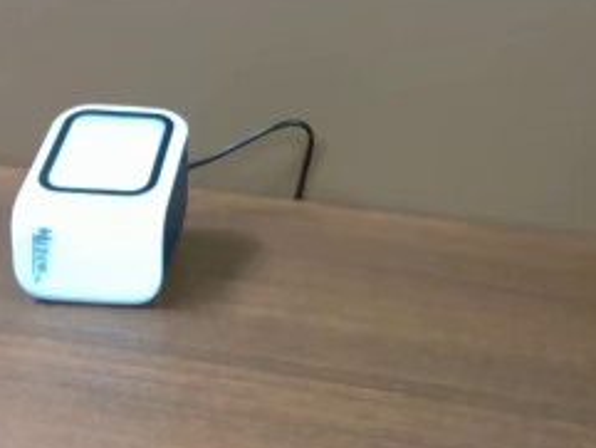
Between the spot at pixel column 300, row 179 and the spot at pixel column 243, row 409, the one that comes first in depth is the spot at pixel column 243, row 409.
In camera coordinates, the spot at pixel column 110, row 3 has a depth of 62 cm.
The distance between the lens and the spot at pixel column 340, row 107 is 61 cm.
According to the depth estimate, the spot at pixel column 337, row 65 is 60 cm from the camera.
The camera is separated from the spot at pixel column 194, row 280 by 53 cm.
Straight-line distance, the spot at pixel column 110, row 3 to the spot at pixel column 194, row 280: 23 cm.
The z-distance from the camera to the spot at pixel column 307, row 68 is 60 cm.
